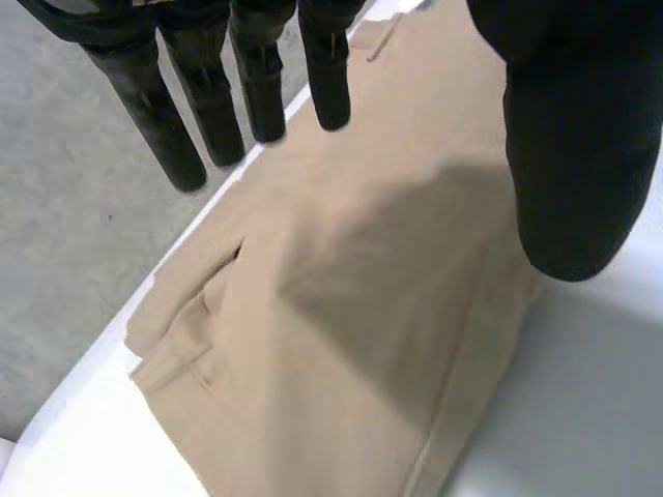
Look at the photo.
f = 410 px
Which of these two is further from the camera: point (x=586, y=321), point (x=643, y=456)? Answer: point (x=586, y=321)
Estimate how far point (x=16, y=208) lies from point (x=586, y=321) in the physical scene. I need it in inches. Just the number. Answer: 27.1
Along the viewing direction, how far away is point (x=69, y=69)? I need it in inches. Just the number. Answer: 22.2
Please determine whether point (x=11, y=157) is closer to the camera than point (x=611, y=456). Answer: no
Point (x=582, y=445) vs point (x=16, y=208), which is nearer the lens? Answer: point (x=582, y=445)
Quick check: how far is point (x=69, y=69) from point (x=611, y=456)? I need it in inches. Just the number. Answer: 28.3
